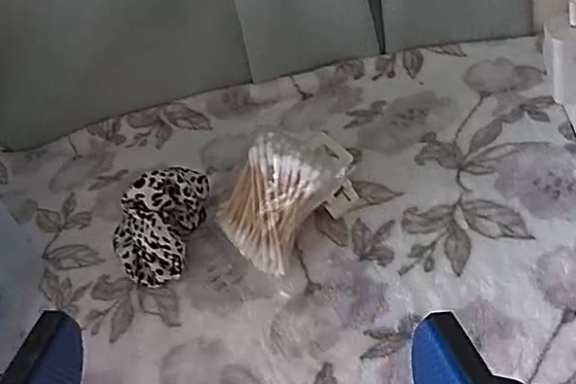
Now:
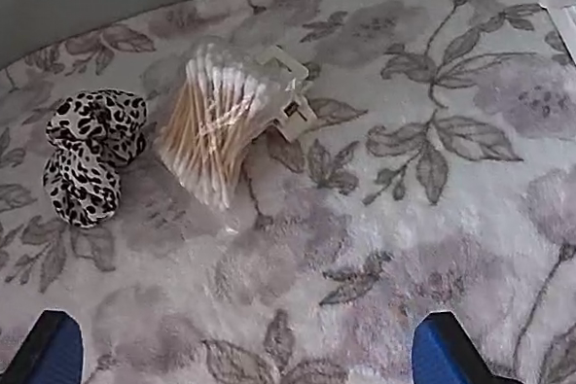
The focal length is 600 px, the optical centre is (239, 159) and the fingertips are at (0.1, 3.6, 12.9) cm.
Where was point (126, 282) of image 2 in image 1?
[190, 336]
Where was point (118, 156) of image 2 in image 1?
[182, 225]
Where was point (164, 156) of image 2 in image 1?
[226, 227]
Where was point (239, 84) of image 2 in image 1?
[296, 170]
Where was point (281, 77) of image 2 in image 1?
[332, 164]
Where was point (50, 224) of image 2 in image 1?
[118, 282]
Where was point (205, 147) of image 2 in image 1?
[264, 223]
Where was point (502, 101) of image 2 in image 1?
[519, 186]
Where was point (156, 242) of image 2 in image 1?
[217, 302]
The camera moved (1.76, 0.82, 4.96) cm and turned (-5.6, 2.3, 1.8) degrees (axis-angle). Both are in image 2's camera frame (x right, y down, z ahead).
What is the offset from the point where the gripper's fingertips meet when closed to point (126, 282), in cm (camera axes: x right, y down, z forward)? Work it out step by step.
Same point in image 1: (190, 336)
Lens distortion: small
With the camera's turn undone = (190, 336) rotated by (5.6, -2.3, -1.8) degrees = (172, 276)
Disparity in x = 172 − 126 = 46 px
Pixels from centre = 172 − 239 = -67 px
Depth = (focal length × move right − pixels from centre × move ahead) ÷ disparity = (600 × 1.76 − (-67) × 4.96) ÷ 46 = (1056 − (-332.32)) ÷ 46 = 1388.32 ÷ 46 = 30.2 cm
Right of the camera ≈ -5.9 cm
Down from the camera ≈ 6.3 cm
Offset = (right, down, depth) − fingertips = (-5.9, 6.3, 30.2) − (0.1, 3.6, 12.9) = (-6.0, 2.7, 17.3) cm
Would closing now pinch that exact spot? no
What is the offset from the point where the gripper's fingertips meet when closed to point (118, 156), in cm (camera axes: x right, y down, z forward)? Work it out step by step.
Same point in image 1: (182, 225)
Lens distortion: small
With the camera's turn undone = (182, 225) rotated by (5.6, -2.3, -1.8) degrees = (159, 168)
Disparity in x = 159 − 118 = 41 px
Pixels from centre = 159 − 239 = -80 px
Depth = (focal length × move right − pixels from centre × move ahead) ÷ disparity = (600 × 1.76 − (-80) × 4.96) ÷ 41 = (1056 − (-396.8)) ÷ 41 = 1452.8 ÷ 41 = 35.4 cm
Right of the camera = (x − centre x) × depth ÷ focal length = (118 − 239) × 35.4 ÷ 600 = -7.1 cm
Down from the camera = (y − centre y) × depth ÷ focal length = (156 − 159) × 35.4 ÷ 600 = -0.2 cm
Offset = (right, down, depth) − fingertips = (-7.1, -0.2, 35.4) − (0.1, 3.6, 12.9) = (-7.2, -3.8, 22.5) cm
Would closing now pinch that exact spot? no
